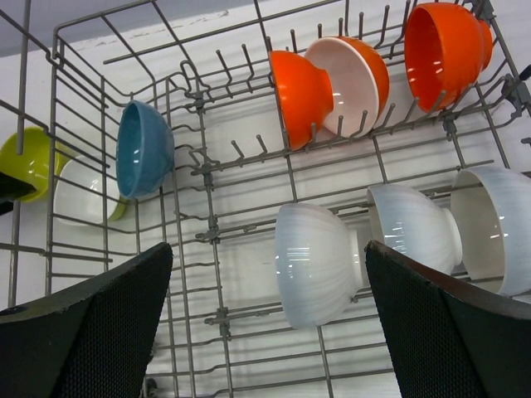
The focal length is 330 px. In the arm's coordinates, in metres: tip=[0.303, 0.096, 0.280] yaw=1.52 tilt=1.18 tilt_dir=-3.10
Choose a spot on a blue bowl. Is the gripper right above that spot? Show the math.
Blue bowl: pixel (144, 147)
Spot straight below the gripper: (301, 269)
Gap right in the picture ≈ -0.163 m
Gap up in the picture ≈ 0.130 m
Picture right, in the arm's axes = (cos(yaw), sin(yaw)) = (cos(1.52), sin(1.52)) = (0.051, 0.999)
Picture up, in the arm's axes = (-sin(yaw), cos(yaw)) = (-0.999, 0.051)
Move = gap right * picture right + gap up * picture up = -0.163 * (0.051, 0.999) + 0.130 * (-0.999, 0.051) = (-0.138, -0.156) m
Target = tip + move = (0.303, 0.096) + (-0.138, -0.156) = (0.165, -0.060) m
Length of the move = sqrt((-0.138)^2 + (-0.156)^2) = 0.208 m
Lined up (within 0.02 m)? 0.208 >= 0.02, so no
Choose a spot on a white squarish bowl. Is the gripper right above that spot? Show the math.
White squarish bowl: pixel (316, 248)
Spot straight below the gripper: (301, 269)
Gap right in the picture ≈ 0.012 m
Gap up in the picture ≈ 0.018 m
Picture right, in the arm's axes = (cos(yaw), sin(yaw)) = (cos(1.52), sin(1.52)) = (0.051, 0.999)
Picture up, in the arm's axes = (-sin(yaw), cos(yaw)) = (-0.999, 0.051)
Move = gap right * picture right + gap up * picture up = 0.012 * (0.051, 0.999) + 0.018 * (-0.999, 0.051) = (-0.017, 0.013) m
Target = tip + move = (0.303, 0.096) + (-0.017, 0.013) = (0.286, 0.109) m
Length of the move = sqrt((-0.017)^2 + 0.013^2) = 0.021 m
Lined up (within 0.02 m)? 0.021 >= 0.02, so no
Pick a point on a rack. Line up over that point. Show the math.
Rack: pixel (207, 332)
Spot straight below the gripper: (301, 269)
Gap right in the picture ≈ -0.133 m
Gap up in the picture ≈ -0.060 m
Picture right, in the arm's axes = (cos(yaw), sin(yaw)) = (cos(1.52), sin(1.52)) = (0.051, 0.999)
Picture up, in the arm's axes = (-sin(yaw), cos(yaw)) = (-0.999, 0.051)
Move = gap right * picture right + gap up * picture up = -0.133 * (0.051, 0.999) + (-0.060) * (-0.999, 0.051) = (0.053, -0.136) m
Target = tip + move = (0.303, 0.096) + (0.053, -0.136) = (0.356, -0.040) m
Length of the move = sqrt(0.053^2 + (-0.136)^2) = 0.146 m
Lined up before moving (within 0.02 m)? 0.146 >= 0.02, so no
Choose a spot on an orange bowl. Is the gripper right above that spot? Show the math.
Orange bowl: pixel (303, 84)
Spot straight below the gripper: (301, 269)
Gap right in the picture ≈ 0.005 m
Gap up in the picture ≈ 0.184 m
Picture right, in the arm's axes = (cos(yaw), sin(yaw)) = (cos(1.52), sin(1.52)) = (0.051, 0.999)
Picture up, in the arm's axes = (-sin(yaw), cos(yaw)) = (-0.999, 0.051)
Move = gap right * picture right + gap up * picture up = 0.005 * (0.051, 0.999) + 0.184 * (-0.999, 0.051) = (-0.184, 0.014) m
Target = tip + move = (0.303, 0.096) + (-0.184, 0.014) = (0.119, 0.110) m
Length of the move = sqrt((-0.184)^2 + 0.014^2) = 0.185 m
Lined up (within 0.02 m)? 0.185 >= 0.02, so no
